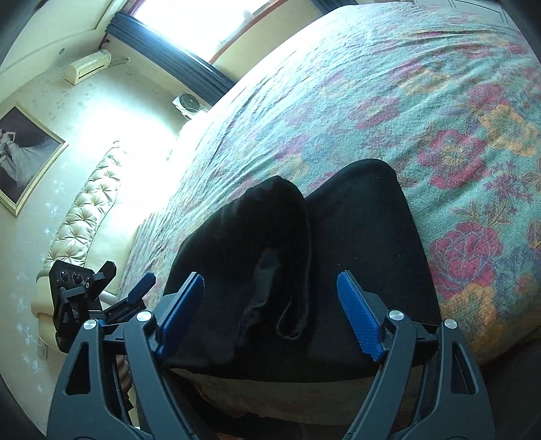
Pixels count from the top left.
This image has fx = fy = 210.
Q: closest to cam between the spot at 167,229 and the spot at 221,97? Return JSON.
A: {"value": "spot at 167,229"}
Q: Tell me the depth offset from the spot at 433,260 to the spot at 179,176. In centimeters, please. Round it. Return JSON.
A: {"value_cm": 82}
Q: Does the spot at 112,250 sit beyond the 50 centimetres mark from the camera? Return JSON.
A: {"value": true}
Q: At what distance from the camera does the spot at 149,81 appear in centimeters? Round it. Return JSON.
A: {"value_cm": 224}
